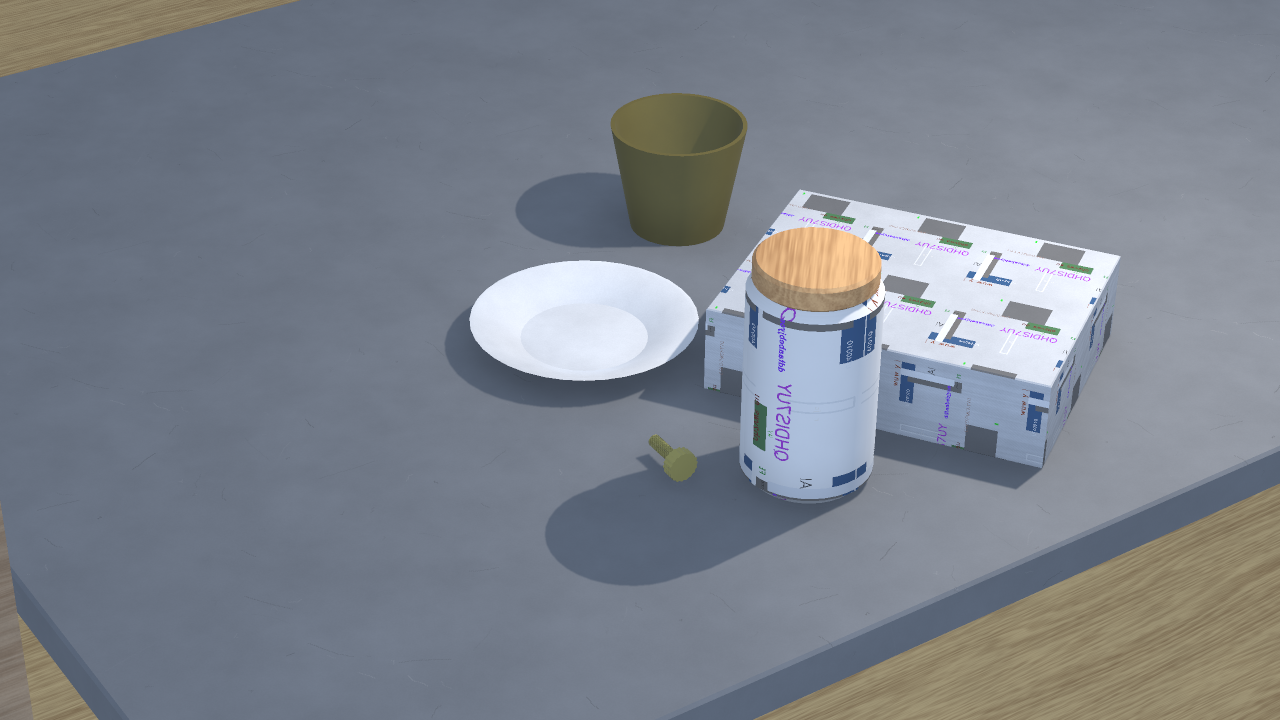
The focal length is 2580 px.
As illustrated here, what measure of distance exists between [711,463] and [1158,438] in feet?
0.888

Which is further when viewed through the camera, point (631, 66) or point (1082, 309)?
point (631, 66)

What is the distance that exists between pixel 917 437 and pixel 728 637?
0.224 m

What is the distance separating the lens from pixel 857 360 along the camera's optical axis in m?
1.437

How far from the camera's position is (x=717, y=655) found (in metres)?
1.370

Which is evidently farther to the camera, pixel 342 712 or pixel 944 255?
pixel 944 255

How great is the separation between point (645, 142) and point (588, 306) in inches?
6.20

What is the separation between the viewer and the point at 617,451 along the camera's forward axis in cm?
153.0

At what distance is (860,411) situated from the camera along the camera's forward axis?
145.9 centimetres

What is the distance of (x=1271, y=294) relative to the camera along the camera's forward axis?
1691mm

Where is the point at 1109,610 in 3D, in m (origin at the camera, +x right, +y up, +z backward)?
(0.452, -0.241, -2.482)

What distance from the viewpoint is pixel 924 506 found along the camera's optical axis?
1486 mm

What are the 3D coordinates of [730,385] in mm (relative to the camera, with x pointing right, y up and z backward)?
(55, -16, -1579)

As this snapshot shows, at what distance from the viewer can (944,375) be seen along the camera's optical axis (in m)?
1.513

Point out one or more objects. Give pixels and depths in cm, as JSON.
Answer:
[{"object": "jar", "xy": [811, 364], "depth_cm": 142.9}, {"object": "box", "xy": [956, 326], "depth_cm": 154.2}]

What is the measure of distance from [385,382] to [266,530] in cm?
16.4

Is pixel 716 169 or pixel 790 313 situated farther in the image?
pixel 716 169

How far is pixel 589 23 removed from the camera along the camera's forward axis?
6.664ft
